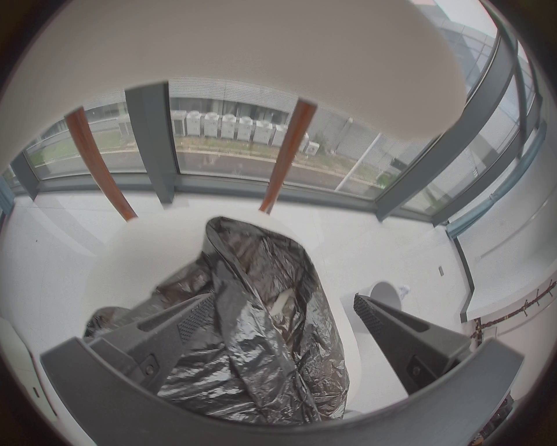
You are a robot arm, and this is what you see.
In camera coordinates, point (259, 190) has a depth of 713 mm.
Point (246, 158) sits 588 mm from the camera.
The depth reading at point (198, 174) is 609 mm.
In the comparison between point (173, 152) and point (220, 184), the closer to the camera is point (173, 152).
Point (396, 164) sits 711 mm from the camera.
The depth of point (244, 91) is 375 mm.
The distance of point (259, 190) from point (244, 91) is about 427 mm.
